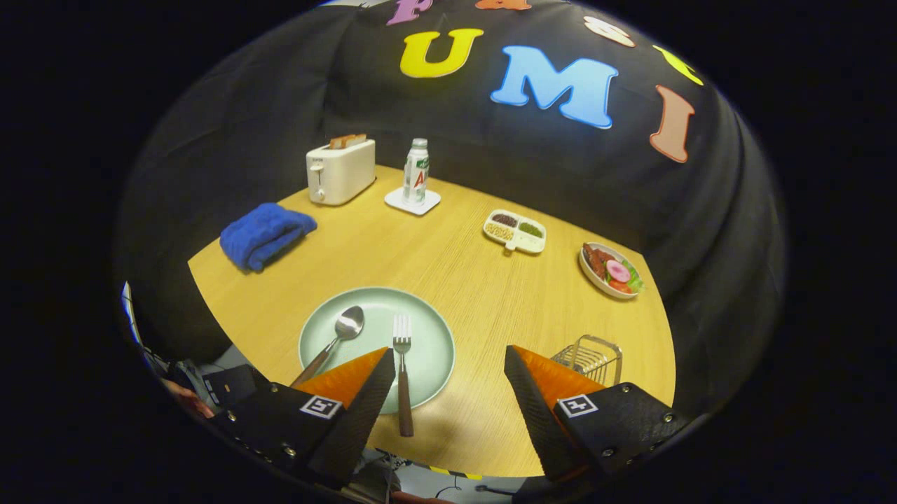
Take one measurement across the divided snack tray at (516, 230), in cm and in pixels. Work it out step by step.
Real size ≈ 15.7 cm
Opposite edges: (483, 223), (545, 242)
Size in pixels = √((545 - 483)² + (242 - 223)²) = 65 px
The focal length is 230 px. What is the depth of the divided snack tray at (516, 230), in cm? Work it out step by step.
Depth = focal length × real size / size in pixels = 230 × 15.7 / 65 = 55.6 cm
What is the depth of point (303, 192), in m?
0.661
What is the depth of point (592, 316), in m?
0.354
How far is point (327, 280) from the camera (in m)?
0.347
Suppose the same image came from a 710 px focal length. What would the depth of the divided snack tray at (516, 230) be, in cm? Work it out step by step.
Depth = focal length × real size / size in pixels = 710 × 15.7 / 65 = 171.5 cm
